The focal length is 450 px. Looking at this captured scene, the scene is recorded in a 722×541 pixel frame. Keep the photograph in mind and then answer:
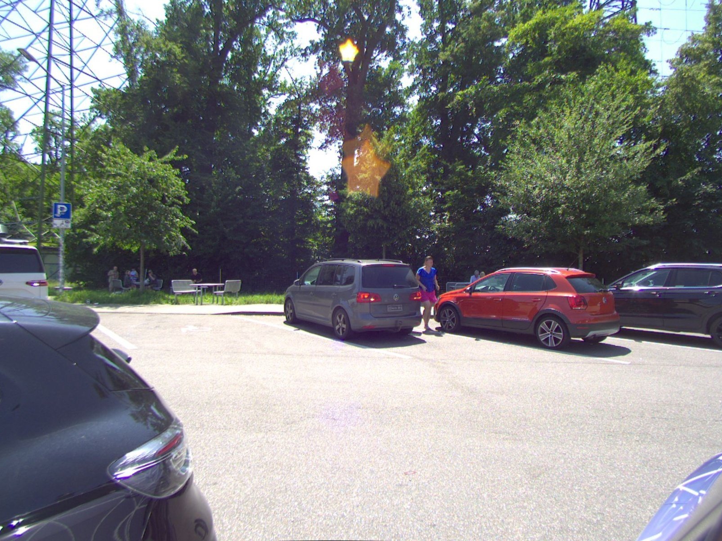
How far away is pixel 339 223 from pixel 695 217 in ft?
54.4

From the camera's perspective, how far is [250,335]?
930 cm

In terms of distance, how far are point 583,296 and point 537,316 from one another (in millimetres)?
869

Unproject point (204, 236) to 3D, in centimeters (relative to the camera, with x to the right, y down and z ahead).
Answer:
(-916, -191, 2558)

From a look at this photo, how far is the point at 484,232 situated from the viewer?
24619mm

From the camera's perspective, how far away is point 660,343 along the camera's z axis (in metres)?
9.23

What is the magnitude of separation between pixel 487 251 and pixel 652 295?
15706 millimetres

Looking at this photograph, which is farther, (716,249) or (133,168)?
(716,249)

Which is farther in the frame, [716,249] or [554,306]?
[716,249]

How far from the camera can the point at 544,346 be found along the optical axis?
855 centimetres

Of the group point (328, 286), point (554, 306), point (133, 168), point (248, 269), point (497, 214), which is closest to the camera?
point (554, 306)

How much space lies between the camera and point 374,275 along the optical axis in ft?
30.9

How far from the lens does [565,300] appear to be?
330 inches

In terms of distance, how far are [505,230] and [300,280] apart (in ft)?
40.4

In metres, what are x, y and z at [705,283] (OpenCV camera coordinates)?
(6.77, 0.24, 9.28)

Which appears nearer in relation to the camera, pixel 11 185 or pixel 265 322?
pixel 265 322

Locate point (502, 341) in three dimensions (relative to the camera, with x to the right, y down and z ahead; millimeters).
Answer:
(2825, 1357, 9190)

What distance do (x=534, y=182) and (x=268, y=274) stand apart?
17034mm

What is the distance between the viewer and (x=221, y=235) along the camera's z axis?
26.7 m

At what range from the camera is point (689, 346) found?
8.89 metres

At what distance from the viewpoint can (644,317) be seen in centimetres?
995

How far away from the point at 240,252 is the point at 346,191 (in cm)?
1112

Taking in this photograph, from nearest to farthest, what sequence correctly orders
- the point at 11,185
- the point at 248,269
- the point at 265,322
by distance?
the point at 265,322, the point at 248,269, the point at 11,185
